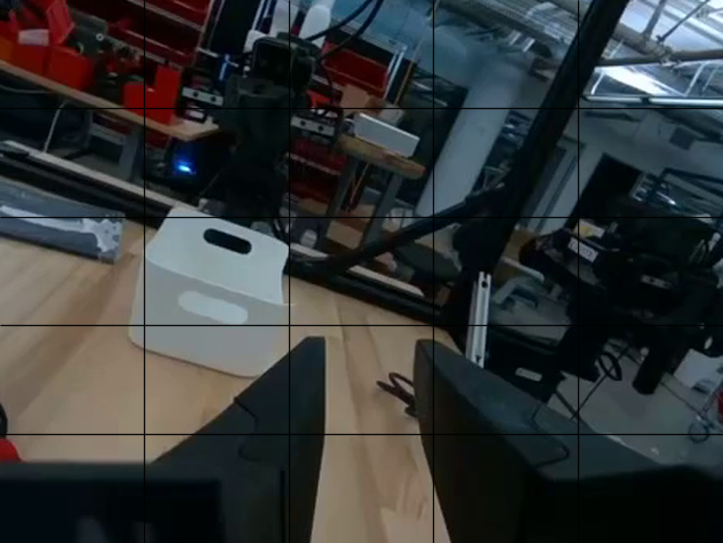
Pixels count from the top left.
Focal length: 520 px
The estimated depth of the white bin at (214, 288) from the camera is 43 cm.
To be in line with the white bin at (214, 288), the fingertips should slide 11 cm left.
